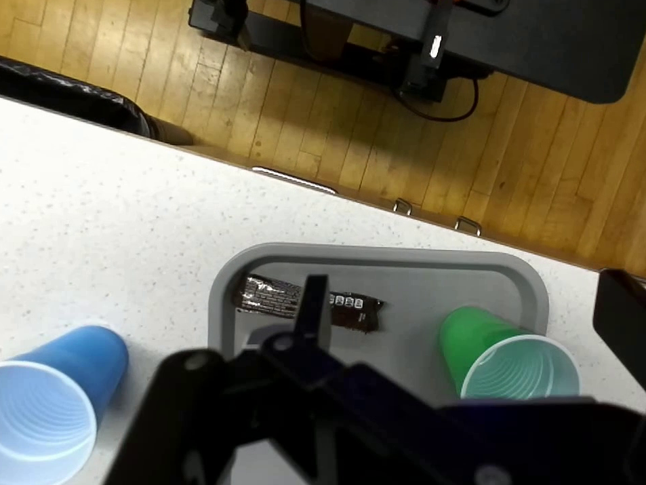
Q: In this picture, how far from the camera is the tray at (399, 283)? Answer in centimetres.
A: 44.5
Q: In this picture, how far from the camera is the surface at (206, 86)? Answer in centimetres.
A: 123.1
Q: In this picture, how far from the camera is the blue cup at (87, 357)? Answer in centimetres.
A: 37.1
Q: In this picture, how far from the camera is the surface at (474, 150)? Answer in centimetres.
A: 132.1
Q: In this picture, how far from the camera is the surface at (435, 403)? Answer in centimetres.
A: 46.8
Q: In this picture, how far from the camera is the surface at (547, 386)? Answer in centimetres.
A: 38.3
